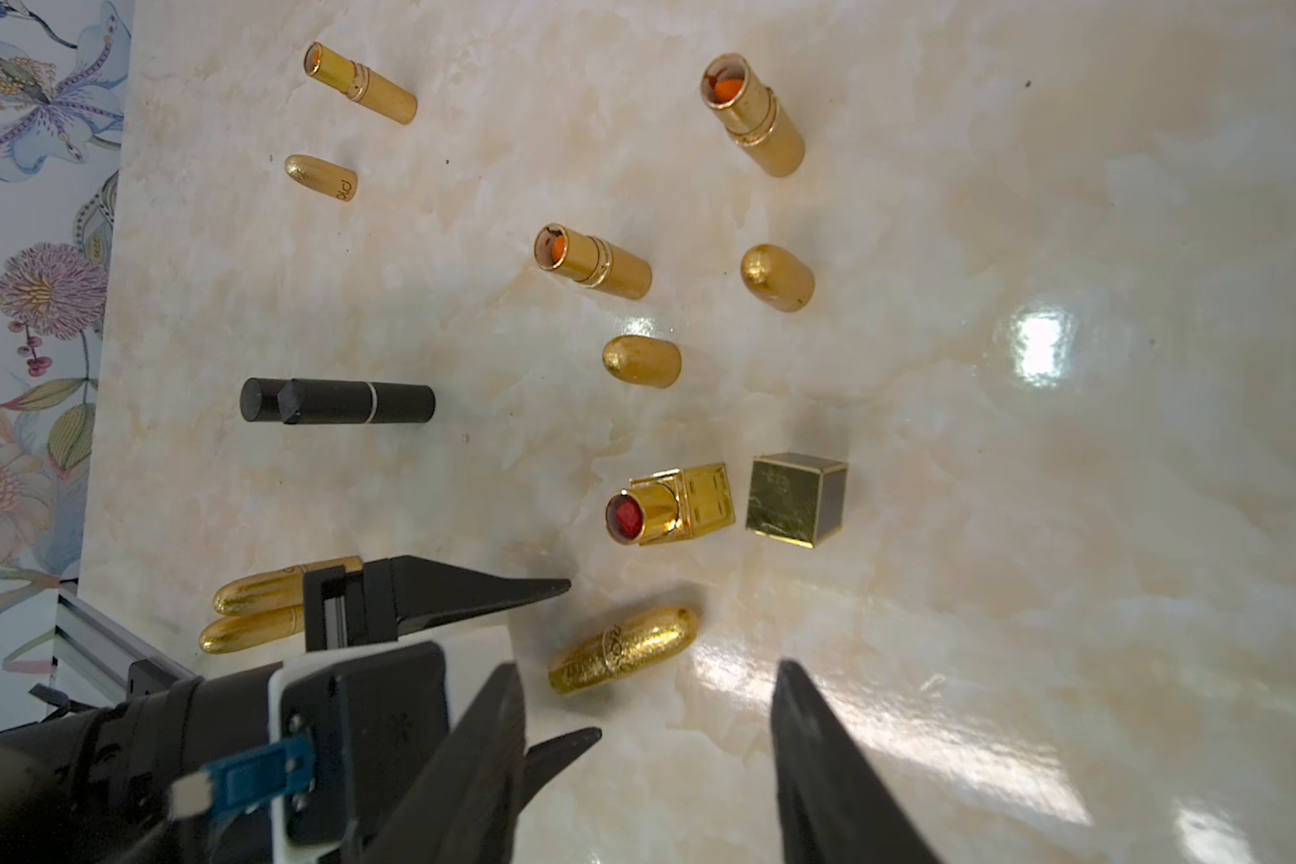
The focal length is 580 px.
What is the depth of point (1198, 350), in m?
0.16
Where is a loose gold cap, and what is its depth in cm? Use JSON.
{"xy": [320, 180], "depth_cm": 36.0}
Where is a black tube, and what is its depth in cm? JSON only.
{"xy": [339, 402], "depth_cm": 27.9}
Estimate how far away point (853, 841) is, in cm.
6.4
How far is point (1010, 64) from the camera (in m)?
0.19
